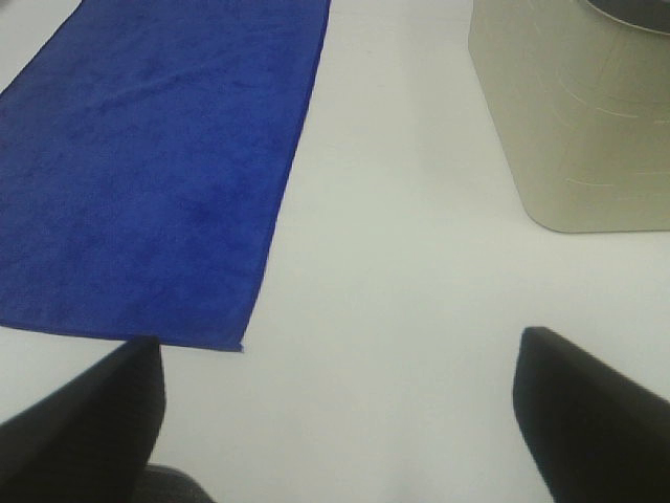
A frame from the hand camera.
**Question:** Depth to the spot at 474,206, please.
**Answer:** Approximately 0.469m

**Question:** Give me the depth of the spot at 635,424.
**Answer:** Approximately 0.078m

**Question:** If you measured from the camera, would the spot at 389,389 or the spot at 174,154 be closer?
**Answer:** The spot at 389,389

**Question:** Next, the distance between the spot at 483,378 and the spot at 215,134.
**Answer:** Approximately 0.335m

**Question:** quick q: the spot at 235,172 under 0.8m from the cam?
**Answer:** Yes

